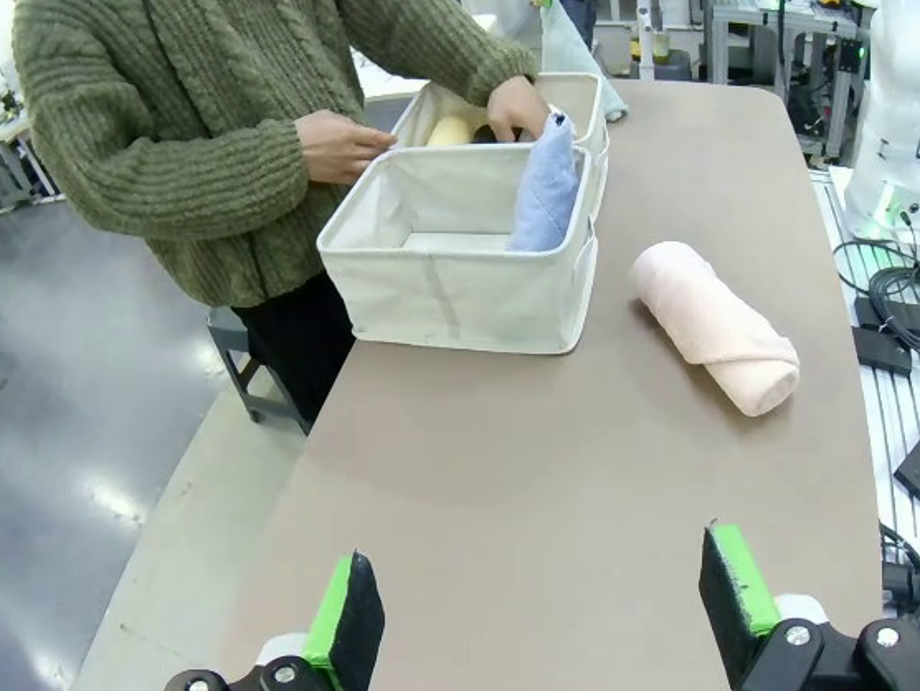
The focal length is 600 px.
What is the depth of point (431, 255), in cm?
58.5
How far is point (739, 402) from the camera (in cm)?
54.1
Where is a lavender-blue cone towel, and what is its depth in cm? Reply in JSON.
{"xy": [545, 187], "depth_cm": 62.2}
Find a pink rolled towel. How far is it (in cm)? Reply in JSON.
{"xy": [719, 319], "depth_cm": 55.3}
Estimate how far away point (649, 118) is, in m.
0.962
